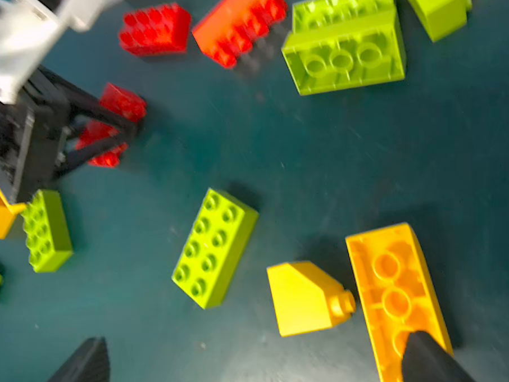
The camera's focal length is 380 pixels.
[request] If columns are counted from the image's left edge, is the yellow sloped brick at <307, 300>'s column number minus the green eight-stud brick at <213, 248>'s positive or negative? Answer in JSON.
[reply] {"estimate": "positive"}
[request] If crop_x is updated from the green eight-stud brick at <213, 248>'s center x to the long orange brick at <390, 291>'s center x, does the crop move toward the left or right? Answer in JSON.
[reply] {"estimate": "right"}
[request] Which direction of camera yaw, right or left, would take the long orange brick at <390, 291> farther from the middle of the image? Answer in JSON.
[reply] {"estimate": "left"}
